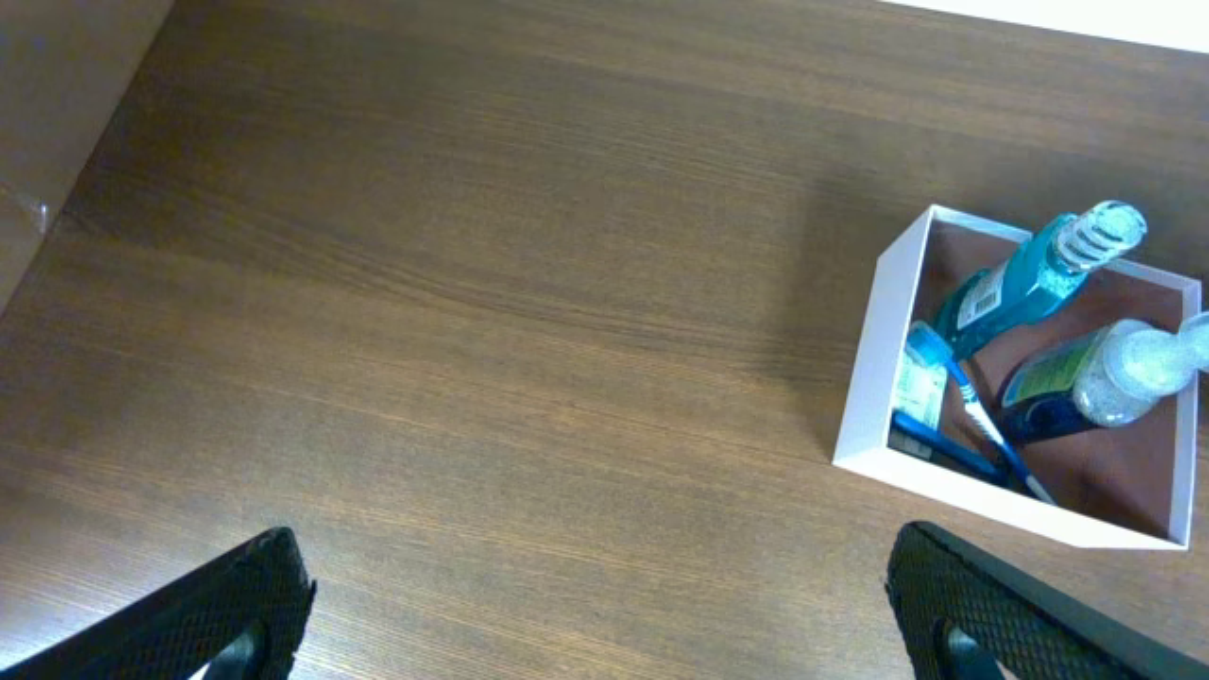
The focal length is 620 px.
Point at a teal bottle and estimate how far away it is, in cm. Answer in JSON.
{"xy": [1013, 293], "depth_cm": 40.8}
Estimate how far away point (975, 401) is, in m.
0.475
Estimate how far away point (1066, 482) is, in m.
0.475
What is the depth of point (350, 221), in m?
0.548
